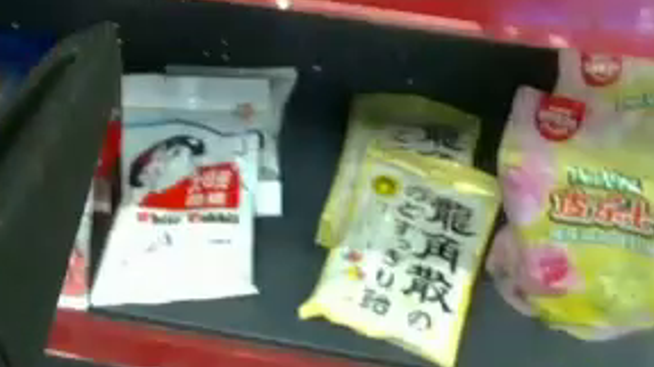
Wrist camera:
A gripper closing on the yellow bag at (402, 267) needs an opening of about 119 millimetres.
